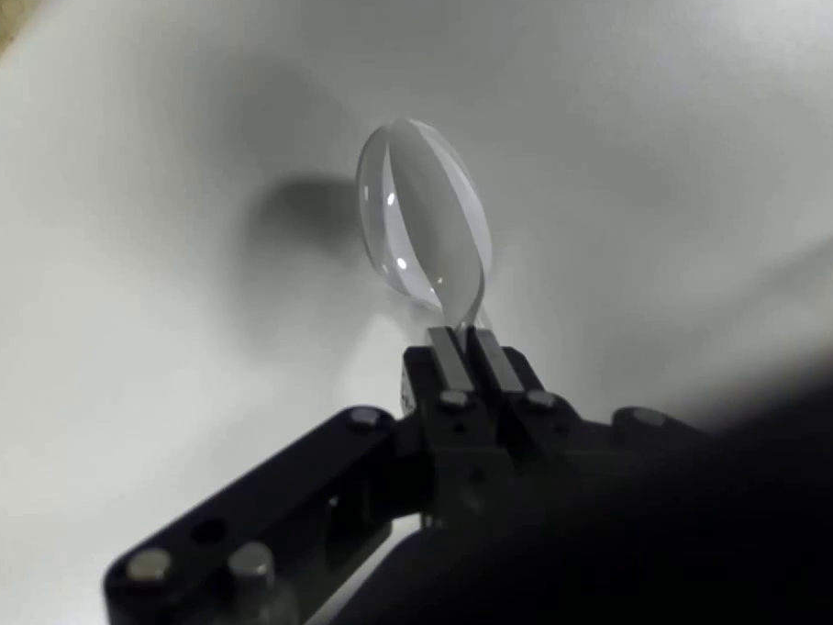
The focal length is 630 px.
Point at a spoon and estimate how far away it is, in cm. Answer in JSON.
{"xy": [421, 210], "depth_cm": 17.3}
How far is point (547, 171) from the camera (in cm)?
20.2
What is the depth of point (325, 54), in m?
0.187
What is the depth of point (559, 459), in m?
0.104
